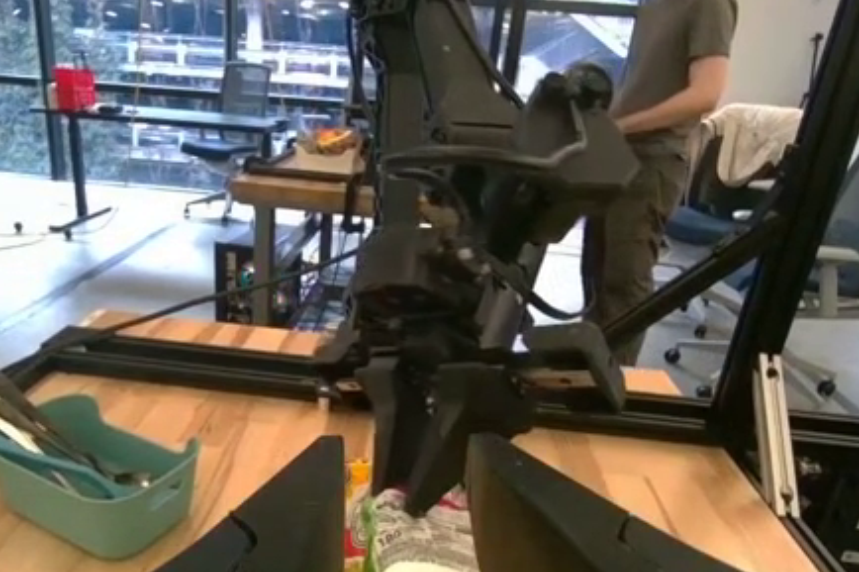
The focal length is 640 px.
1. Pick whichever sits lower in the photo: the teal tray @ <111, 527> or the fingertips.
the teal tray @ <111, 527>
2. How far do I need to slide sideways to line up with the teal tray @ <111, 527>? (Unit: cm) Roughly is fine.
left 18
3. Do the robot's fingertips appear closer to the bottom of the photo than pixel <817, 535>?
no
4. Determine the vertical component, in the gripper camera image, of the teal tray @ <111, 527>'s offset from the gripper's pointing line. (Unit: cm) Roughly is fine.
down 20
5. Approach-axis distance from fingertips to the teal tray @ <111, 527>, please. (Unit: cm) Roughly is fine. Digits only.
27
